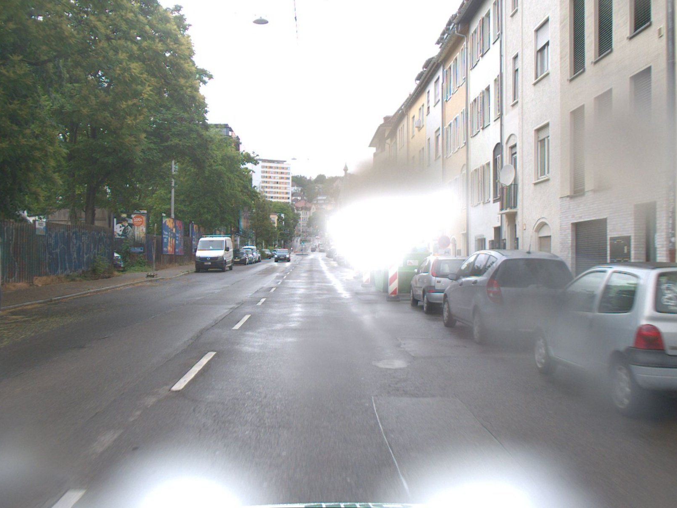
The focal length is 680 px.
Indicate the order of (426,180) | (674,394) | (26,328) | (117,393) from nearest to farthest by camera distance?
(674,394), (117,393), (26,328), (426,180)

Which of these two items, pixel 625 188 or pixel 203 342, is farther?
pixel 625 188

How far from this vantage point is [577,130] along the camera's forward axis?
1958cm

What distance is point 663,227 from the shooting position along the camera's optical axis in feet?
48.8

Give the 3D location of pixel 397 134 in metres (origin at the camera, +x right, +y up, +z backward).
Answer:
(5.24, 10.02, -60.18)

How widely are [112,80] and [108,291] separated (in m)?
7.89

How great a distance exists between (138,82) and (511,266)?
10.4 metres

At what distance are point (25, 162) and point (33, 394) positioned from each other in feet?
46.2

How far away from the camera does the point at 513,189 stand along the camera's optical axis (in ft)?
91.0

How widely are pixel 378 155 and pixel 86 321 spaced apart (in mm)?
62737

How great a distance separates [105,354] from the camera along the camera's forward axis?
10.0 metres

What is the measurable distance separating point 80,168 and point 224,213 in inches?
1319

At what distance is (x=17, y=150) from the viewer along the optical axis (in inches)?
729

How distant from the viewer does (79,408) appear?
265 inches

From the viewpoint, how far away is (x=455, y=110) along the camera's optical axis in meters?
37.8

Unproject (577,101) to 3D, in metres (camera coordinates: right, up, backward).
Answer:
(6.84, 4.17, -19.70)

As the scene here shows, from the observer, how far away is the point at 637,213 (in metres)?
16.1

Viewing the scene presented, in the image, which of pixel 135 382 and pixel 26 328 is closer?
pixel 135 382

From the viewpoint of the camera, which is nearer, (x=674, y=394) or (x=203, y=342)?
(x=674, y=394)

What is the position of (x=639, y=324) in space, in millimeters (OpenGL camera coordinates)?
(2844, -638, -6526)

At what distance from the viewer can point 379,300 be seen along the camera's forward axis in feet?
70.4

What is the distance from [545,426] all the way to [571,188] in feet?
49.2

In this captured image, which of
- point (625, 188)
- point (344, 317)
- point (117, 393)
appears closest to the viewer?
point (117, 393)
